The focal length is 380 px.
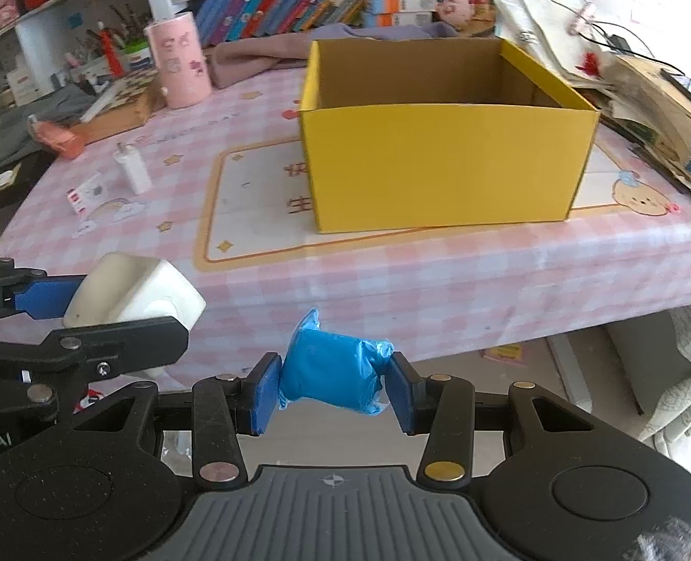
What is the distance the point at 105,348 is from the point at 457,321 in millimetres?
326

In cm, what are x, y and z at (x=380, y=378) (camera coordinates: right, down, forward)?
(1.2, 3.5, 13.3)

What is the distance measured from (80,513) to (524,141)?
0.313m

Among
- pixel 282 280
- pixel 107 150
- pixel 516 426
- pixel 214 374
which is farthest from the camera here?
pixel 107 150

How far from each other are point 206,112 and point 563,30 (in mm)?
644

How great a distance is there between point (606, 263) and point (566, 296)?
5.8 cm

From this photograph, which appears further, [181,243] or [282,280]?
[181,243]

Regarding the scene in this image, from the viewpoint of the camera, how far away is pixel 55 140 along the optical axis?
1.570ft

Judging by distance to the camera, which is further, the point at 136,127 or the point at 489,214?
the point at 136,127

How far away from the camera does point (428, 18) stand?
66.0 centimetres

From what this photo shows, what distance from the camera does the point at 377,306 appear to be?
1.097ft

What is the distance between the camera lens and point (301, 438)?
0.916 meters

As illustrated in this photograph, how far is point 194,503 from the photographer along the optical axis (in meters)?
0.048

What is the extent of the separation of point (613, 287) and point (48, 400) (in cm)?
47.9

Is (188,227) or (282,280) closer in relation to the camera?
(282,280)

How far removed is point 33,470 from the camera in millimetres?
42

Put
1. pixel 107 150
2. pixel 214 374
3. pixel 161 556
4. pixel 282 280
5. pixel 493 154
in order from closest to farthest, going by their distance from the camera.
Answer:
1. pixel 161 556
2. pixel 493 154
3. pixel 282 280
4. pixel 214 374
5. pixel 107 150

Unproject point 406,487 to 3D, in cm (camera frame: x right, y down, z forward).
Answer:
(1.0, 3.2, 5.3)

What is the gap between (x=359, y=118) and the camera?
24.6cm

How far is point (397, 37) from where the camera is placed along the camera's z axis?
0.647 metres

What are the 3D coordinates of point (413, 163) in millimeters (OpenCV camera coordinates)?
(51, -87, 274)

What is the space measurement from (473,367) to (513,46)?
0.865m

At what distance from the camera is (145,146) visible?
48.7cm
